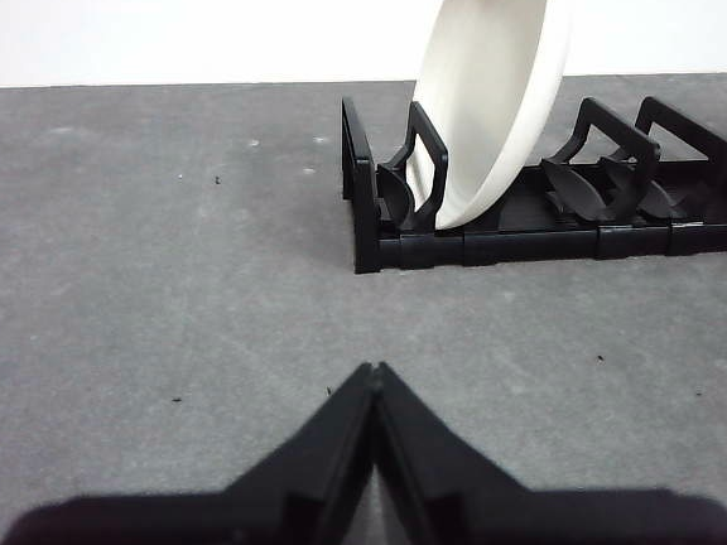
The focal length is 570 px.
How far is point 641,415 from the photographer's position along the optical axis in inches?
10.76

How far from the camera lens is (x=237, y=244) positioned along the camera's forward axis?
0.39 m

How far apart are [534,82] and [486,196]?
66mm

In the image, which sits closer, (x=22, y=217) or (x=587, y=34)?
(x=22, y=217)

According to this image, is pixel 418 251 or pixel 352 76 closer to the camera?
pixel 418 251

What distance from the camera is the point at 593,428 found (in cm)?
26.6

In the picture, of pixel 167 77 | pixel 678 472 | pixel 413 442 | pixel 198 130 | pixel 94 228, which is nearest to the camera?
pixel 413 442

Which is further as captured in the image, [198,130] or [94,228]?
[198,130]

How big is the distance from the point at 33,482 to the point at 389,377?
0.20m

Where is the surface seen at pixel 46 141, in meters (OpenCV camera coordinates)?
(-0.292, -0.121, 0.535)

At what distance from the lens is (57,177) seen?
474 millimetres

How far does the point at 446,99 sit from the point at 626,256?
17.5 centimetres

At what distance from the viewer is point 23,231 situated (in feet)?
1.32

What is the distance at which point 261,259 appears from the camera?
1.246ft

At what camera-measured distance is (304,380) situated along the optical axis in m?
0.29

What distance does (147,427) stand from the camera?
0.26 meters

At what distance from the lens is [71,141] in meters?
0.54

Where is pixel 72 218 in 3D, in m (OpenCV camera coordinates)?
(-0.209, -0.039, 0.418)

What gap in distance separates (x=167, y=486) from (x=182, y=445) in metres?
0.02

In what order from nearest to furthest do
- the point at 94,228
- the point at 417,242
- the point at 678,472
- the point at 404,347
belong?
the point at 678,472
the point at 404,347
the point at 417,242
the point at 94,228

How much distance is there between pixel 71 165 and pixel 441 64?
1.051 ft

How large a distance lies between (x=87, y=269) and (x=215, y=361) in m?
0.13

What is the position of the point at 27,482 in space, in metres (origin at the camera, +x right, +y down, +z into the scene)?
(-0.138, 0.087, 0.240)
